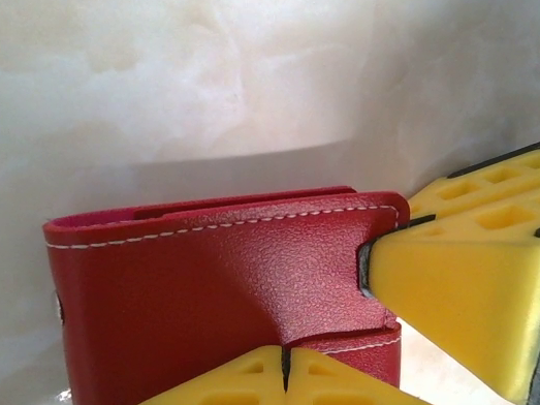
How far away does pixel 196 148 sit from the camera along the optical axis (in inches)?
3.59

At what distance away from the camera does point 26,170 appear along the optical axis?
0.078 metres

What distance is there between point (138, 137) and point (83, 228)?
0.024 m

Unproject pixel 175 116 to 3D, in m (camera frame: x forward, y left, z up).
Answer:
(0.088, 0.020, 0.018)

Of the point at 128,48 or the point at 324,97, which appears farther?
the point at 324,97

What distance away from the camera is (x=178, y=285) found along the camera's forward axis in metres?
0.079

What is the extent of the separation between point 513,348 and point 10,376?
0.100 m

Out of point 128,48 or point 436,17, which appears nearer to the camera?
point 128,48

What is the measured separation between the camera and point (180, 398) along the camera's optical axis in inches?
2.65

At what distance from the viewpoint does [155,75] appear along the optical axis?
0.085 meters

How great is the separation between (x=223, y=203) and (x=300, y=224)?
0.019 m

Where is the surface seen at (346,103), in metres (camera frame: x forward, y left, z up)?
(0.105, -0.020, 0.025)

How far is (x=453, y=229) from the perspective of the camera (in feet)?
0.281

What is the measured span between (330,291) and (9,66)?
0.255ft

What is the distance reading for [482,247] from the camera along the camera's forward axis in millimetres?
74

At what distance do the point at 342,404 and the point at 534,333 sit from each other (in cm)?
3.7

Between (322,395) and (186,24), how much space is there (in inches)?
3.02

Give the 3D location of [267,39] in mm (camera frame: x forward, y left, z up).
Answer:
(93, 0, 37)

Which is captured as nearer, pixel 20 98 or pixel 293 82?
pixel 20 98

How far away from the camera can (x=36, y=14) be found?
7.5 centimetres

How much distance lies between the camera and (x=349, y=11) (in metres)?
0.101
